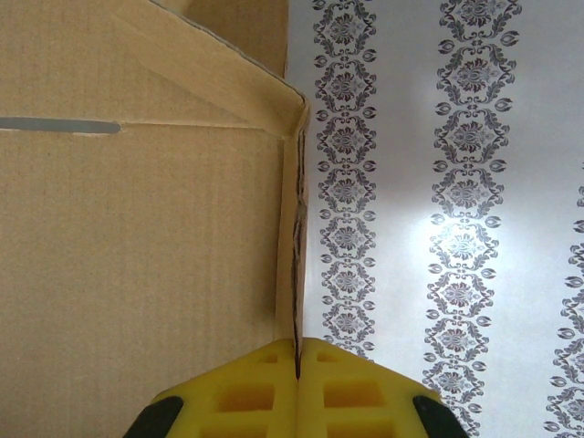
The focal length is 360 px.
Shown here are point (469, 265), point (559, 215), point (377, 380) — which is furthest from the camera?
point (469, 265)

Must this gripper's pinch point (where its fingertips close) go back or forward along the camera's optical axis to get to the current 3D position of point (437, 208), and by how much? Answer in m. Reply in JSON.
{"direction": "forward", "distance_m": 0.306}

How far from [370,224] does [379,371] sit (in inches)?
14.62

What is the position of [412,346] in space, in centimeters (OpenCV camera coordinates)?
(15.3, 15.6, 45.2)

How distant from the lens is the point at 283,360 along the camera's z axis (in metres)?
0.078

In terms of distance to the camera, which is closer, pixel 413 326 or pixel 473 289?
pixel 473 289

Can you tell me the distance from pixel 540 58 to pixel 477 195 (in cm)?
13.7

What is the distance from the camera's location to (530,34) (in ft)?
1.072

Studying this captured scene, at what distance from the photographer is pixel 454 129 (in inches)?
14.65

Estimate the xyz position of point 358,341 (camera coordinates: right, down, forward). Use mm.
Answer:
(89, 159, 481)

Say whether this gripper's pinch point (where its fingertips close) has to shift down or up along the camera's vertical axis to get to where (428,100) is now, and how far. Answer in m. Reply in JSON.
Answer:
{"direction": "up", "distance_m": 0.163}

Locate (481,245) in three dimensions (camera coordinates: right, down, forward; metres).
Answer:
(0.207, 0.025, 0.391)

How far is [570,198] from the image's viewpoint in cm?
34.6

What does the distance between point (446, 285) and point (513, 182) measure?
0.134 m

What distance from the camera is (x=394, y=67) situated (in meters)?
0.379

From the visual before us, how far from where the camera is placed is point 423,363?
0.452m

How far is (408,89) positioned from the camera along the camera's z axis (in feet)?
1.246

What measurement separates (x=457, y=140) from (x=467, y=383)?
293 mm

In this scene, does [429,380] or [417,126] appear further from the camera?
[429,380]

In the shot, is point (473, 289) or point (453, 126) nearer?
point (453, 126)

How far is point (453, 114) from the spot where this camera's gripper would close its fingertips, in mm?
354

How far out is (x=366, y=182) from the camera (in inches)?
16.63

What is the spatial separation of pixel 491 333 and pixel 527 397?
0.283ft

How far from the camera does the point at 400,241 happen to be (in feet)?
1.395

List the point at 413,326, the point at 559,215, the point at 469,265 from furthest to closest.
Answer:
the point at 413,326
the point at 469,265
the point at 559,215

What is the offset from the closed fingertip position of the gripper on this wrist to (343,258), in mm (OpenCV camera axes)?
(65, 10, 365)

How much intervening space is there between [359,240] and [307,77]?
0.668ft
